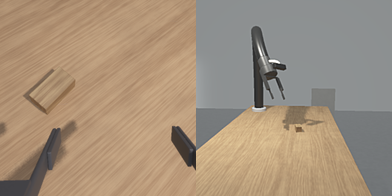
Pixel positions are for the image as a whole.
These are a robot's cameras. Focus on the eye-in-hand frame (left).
| depth of the block at [52, 90] | 10.4 inches. |
| depth of the point at [147, 33] | 13.3 inches. |
| depth of the point at [53, 188] | 10.0 inches. |
| depth of the point at [87, 50] | 12.4 inches. |
| depth of the point at [56, 74] | 10.6 inches. |
| depth of the point at [160, 138] | 11.3 inches. |
